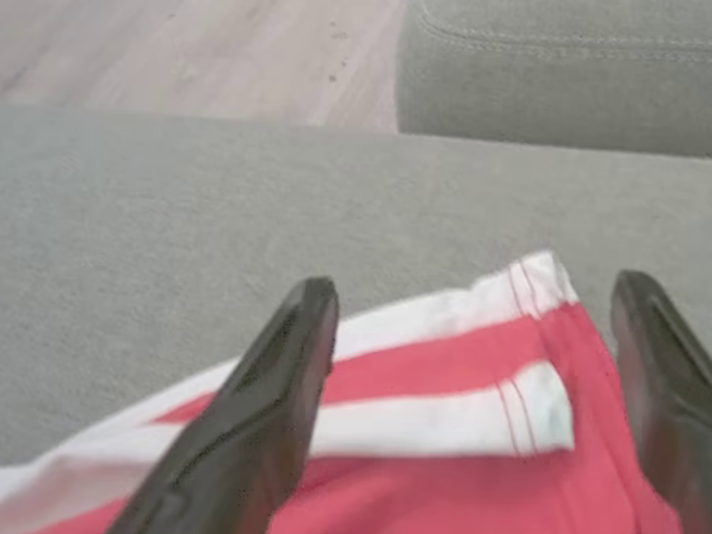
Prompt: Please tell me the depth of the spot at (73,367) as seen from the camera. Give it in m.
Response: 0.278

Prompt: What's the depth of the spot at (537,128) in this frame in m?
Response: 0.397

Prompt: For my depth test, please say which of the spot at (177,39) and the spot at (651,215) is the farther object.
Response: spot at (177,39)

